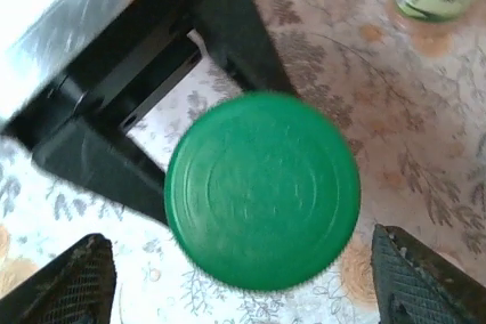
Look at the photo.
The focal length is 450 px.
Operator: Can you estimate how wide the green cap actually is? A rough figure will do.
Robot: 4 cm
